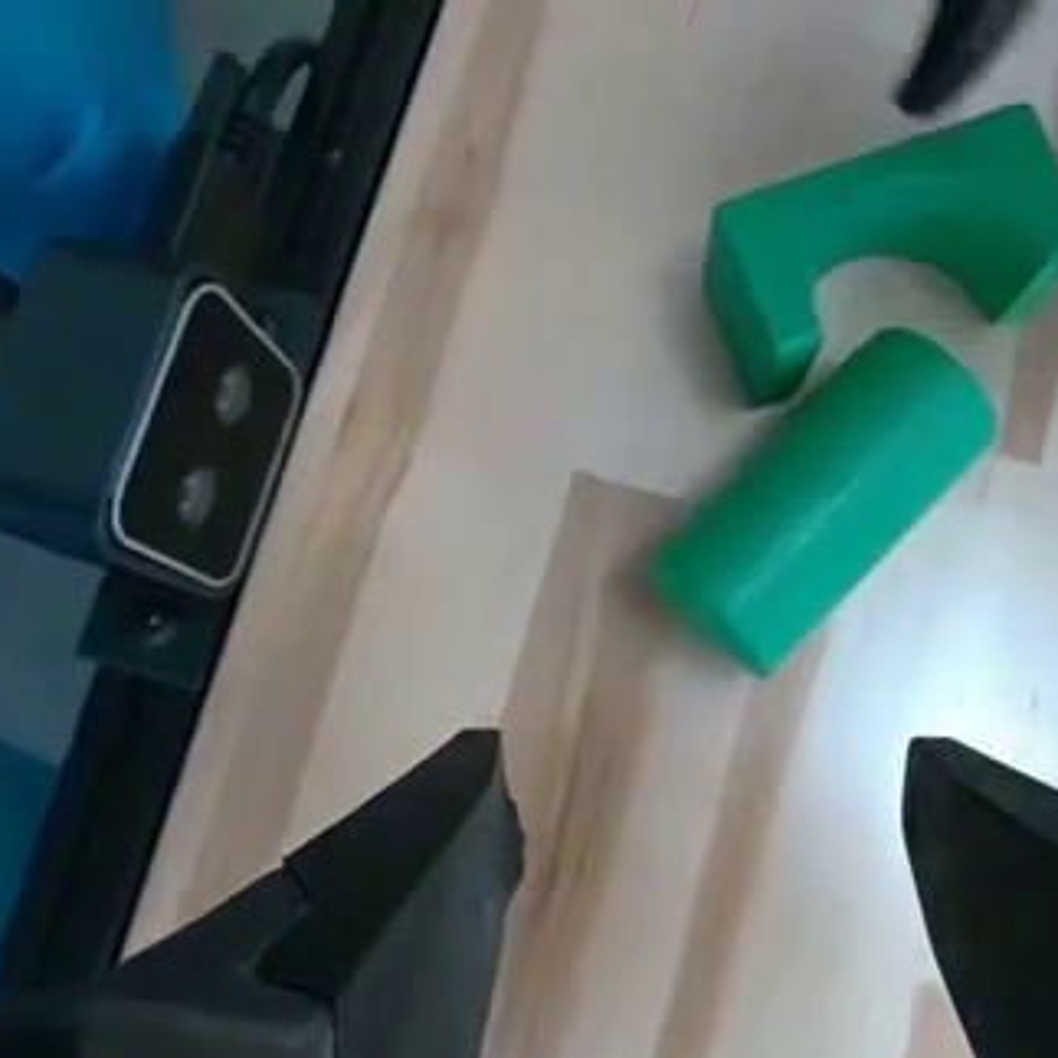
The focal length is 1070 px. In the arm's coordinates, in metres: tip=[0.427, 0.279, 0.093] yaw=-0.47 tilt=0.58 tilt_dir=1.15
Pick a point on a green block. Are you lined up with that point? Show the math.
Green block: pixel (833, 489)
Going straight down, the gripper lands at: (682, 807)
Gap right in the image ~ 0.024 m
Gap up in the image ~ 0.052 m
Image right, in the arm's axes = (cos(yaw), sin(yaw)) = (cos(-0.47), sin(-0.47)) = (0.892, -0.453)
Image up, in the arm's axes = (-sin(yaw), cos(yaw)) = (0.453, 0.892)
Move = gap right * image right + gap up * image up = 0.024 * (0.892, -0.453) + 0.052 * (0.453, 0.892) = (0.045, 0.036) m
Target = tip + move = (0.427, 0.279) + (0.045, 0.036) = (0.472, 0.315) m
Distance to move = sqrt(0.045**2 + 0.036**2) = 0.058 m
Lined up (within 0.02 m)? 0.058 >= 0.02, so no
